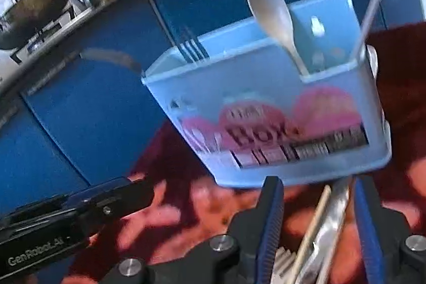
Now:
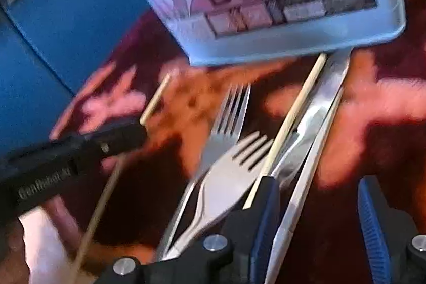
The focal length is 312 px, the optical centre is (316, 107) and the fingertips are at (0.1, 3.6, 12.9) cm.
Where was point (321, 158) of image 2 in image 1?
[332, 266]
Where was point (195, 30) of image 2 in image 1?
[223, 161]
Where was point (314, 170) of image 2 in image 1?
[328, 275]
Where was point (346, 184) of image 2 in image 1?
out of view
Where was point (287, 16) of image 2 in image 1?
[298, 154]
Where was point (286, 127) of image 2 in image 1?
[305, 245]
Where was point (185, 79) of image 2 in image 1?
[216, 199]
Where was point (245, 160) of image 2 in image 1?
[276, 270]
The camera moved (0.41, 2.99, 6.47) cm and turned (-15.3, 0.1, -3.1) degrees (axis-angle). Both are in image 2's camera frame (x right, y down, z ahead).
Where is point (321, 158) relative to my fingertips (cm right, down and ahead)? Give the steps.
Match in image 1: (332, 266)
Lens distortion: too large to triangulate
Estimated depth ≈ 15.6 cm
Right of the camera = (x - centre x) * depth / focal length = (321 - 316) * 15.6 / 312 = 0.2 cm
Down from the camera = (y - centre y) * depth / focal length = (158 - 107) * 15.6 / 312 = 2.6 cm
Offset = (right, down, depth) - fingertips = (0.2, 2.6, 15.6) - (0.1, 3.6, 12.9) = (0.1, -1.0, 2.7) cm
Would the fingertips close on that exact spot? no
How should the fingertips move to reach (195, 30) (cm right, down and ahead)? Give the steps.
Match in image 1: (223, 161)
Lens distortion: too large to triangulate
Estimated depth ≈ 22.7 cm
Right of the camera ≈ -9.6 cm
Down from the camera ≈ -6.0 cm
Offset = (right, down, depth) - fingertips = (-9.6, -6.0, 22.7) - (0.1, 3.6, 12.9) = (-9.7, -9.6, 9.8) cm
Would the fingertips close on that exact spot? no
